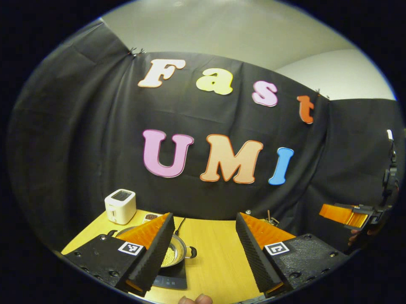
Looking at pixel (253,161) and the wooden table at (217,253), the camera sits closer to the wooden table at (217,253).
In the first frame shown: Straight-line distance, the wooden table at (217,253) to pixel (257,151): 69.6 centimeters.
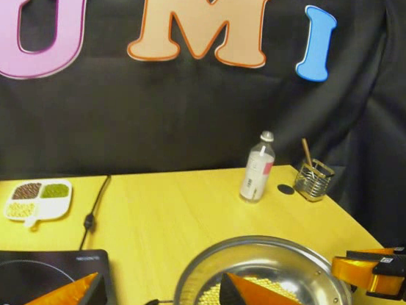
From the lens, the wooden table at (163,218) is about 48.2 centimeters away.
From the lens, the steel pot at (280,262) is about 33.2 centimeters away.
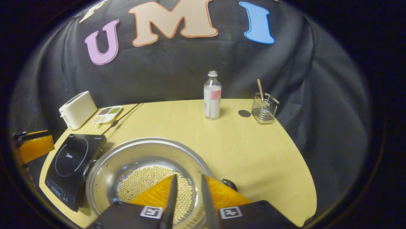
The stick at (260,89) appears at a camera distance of 44.3 centimeters.
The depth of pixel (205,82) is 54.8 centimeters.
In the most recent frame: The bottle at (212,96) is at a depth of 40.1 centimeters.
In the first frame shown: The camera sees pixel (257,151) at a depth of 78.4 centimeters.
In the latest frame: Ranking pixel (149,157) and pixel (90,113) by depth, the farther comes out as pixel (90,113).
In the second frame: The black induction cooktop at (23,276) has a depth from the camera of 21.8 centimeters.
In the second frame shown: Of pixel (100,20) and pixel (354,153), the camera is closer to pixel (100,20).
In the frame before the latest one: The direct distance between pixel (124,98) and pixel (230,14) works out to 35.7 centimeters.
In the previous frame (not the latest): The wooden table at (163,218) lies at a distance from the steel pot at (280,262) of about 26.8 centimeters.
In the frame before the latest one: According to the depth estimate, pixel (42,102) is 46.0 centimeters from the camera.
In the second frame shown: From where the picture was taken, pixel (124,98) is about 53.0 centimeters away.
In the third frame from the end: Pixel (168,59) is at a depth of 73.6 centimeters.
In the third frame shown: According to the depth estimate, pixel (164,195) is 7.7 centimeters from the camera.
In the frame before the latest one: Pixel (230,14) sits 47.9 centimeters from the camera.
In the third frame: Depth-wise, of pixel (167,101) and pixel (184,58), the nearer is pixel (184,58).
